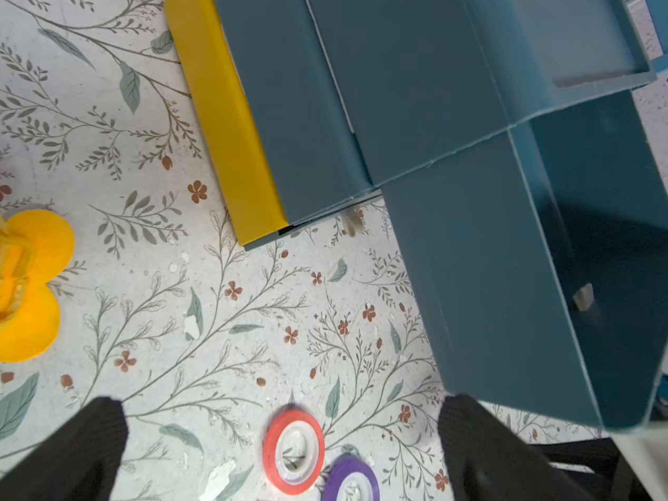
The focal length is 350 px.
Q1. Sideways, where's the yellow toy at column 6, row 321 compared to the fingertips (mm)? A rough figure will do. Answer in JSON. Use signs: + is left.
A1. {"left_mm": 155}

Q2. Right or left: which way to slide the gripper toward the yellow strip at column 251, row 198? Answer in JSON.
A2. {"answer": "left"}

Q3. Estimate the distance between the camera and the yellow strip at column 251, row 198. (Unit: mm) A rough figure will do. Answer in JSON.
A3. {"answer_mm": 250}

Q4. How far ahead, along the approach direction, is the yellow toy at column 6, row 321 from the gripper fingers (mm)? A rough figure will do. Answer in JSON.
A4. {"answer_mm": 85}

